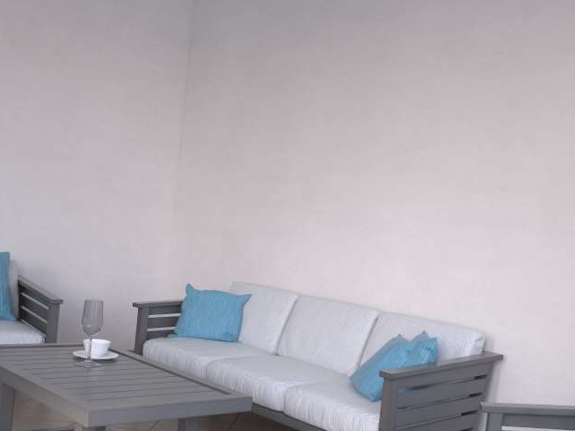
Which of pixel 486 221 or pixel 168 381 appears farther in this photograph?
pixel 486 221

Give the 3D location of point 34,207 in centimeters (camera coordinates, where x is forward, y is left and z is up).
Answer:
(562, 171, 5)

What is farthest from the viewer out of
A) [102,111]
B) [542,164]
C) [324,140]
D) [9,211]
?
[102,111]

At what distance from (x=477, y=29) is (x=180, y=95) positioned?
108 inches

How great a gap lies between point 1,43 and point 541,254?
3.69 m

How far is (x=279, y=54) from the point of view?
548 cm

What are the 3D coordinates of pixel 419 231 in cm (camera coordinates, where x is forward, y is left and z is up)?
(441, -72, -9)

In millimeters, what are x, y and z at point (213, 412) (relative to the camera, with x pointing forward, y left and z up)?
(3115, 286, -761)

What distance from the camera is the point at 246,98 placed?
5717 millimetres

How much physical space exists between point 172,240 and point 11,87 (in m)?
1.60

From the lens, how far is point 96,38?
584 cm

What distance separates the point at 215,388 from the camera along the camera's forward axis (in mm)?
3333

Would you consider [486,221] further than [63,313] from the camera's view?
No

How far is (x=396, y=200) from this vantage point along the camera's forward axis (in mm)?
4560

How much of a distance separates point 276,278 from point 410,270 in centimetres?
116

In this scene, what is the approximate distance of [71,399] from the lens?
9.58ft

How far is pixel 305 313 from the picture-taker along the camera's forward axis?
4.70 metres

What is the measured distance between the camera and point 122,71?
5983 mm

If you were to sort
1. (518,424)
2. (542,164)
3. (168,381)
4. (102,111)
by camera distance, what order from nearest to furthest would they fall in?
(518,424) < (168,381) < (542,164) < (102,111)

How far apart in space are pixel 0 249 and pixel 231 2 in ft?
7.71

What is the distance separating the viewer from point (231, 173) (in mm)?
5777

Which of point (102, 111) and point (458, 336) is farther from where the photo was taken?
point (102, 111)

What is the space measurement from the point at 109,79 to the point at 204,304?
190 centimetres
